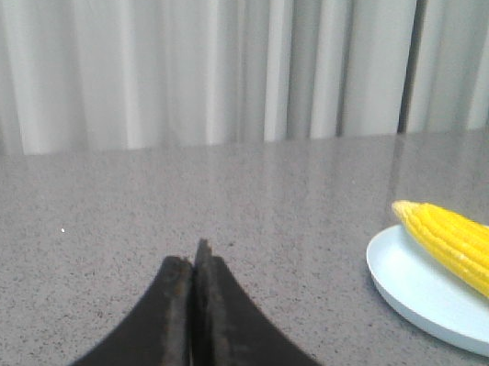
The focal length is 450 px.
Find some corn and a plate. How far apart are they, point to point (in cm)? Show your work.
Corn: pixel (457, 240), depth ≈ 38.3 cm
Plate: pixel (426, 293), depth ≈ 38.1 cm
Offset in the image plane ≈ 5.2 cm
Depth offset = 38.3 − 38.1 = 0.2 cm
Straight-line distance = √(offset in the image plane² + depth offset²) = √(5.2² + 0.2²) = 5.2 cm
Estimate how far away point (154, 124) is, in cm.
77.3
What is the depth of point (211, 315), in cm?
8.9
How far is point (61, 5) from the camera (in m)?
0.694
